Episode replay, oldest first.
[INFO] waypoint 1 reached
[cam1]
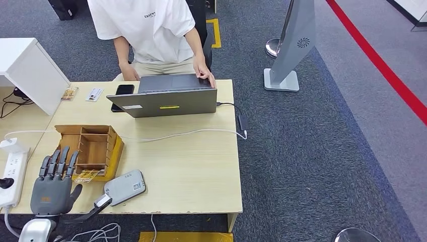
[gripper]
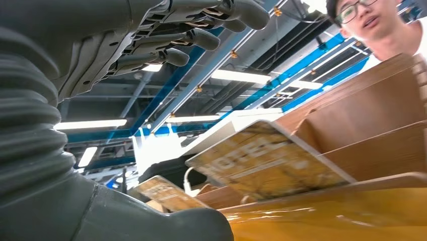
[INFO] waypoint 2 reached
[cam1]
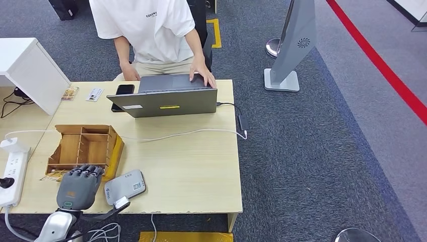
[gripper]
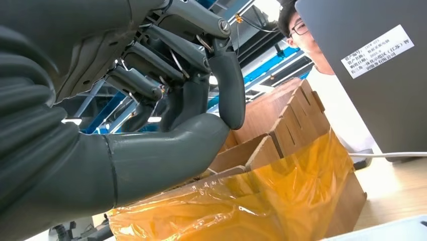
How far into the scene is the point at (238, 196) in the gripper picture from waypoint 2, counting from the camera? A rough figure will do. about 12 cm
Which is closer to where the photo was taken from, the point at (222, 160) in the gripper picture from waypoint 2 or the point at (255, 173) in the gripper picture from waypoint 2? the point at (255, 173) in the gripper picture from waypoint 2
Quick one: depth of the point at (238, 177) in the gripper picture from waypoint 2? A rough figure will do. about 11 cm
